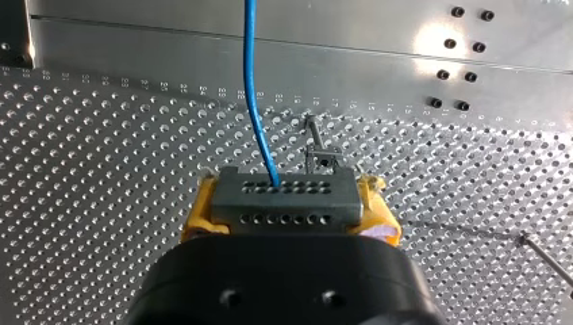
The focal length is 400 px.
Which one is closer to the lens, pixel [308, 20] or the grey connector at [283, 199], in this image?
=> grey connector at [283, 199]
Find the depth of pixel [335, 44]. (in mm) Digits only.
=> 410
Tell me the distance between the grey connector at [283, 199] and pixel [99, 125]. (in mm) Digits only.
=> 380
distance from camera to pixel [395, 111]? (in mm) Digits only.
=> 436
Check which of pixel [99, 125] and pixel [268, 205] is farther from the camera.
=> pixel [99, 125]
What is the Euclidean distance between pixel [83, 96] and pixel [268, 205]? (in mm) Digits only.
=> 382
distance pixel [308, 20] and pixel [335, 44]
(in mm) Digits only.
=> 35
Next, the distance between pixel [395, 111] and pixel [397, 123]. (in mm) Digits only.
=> 15
